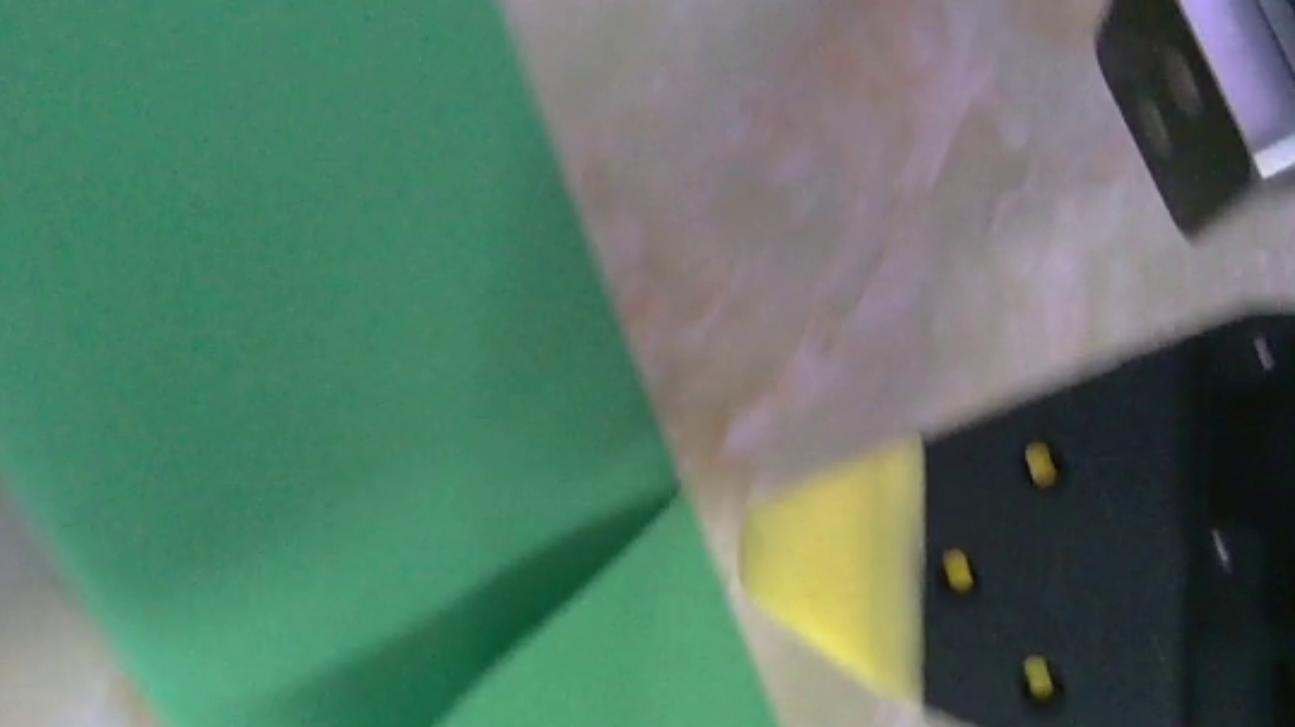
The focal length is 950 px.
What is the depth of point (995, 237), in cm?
26.0
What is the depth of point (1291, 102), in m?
0.127
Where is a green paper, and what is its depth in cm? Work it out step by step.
Position in the image: (316, 412)
Edge pixels: (44, 534), (611, 318)
Span in pixels = sqrt((611 - 44)^2 + (534 - 318)^2) = 607 px
Physical span: about 9.4 cm
Distance = focal length * physical span / span in pixels = 950 * 9.4 / 607 = 14.7 cm
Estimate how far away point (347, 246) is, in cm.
14.6
